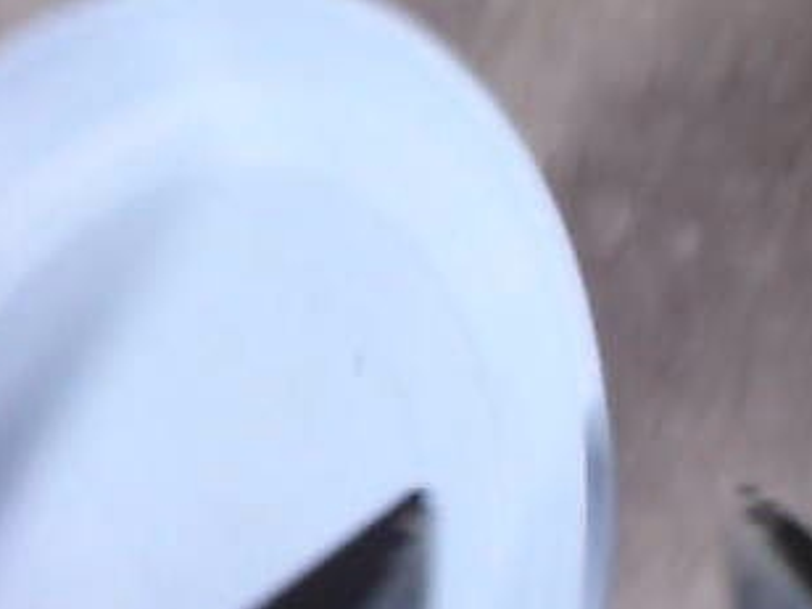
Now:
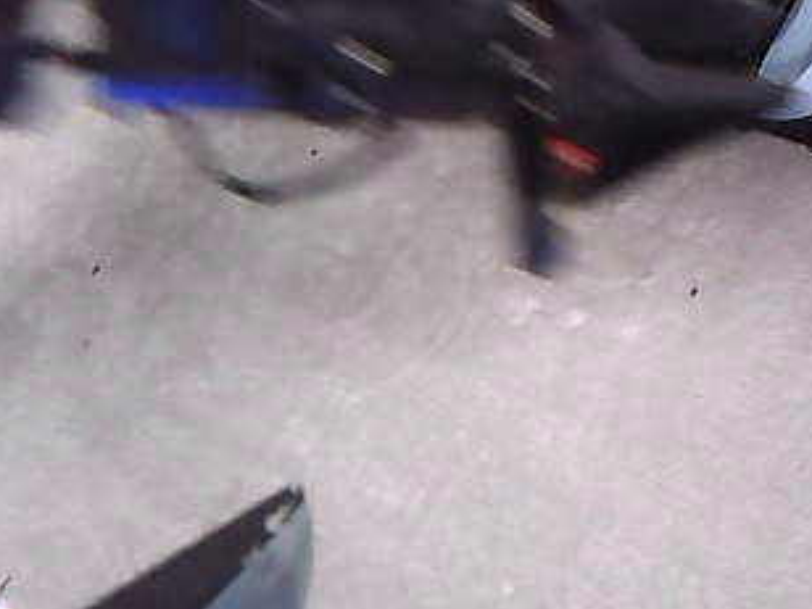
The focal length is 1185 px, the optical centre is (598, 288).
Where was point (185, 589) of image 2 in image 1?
on the gripper
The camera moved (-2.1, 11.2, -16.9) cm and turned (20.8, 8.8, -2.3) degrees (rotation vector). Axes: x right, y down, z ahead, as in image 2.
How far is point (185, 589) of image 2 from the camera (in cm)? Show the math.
In image 1: it moves with the camera, so can't triangulate
Depth by eye ≈ 10.1 cm
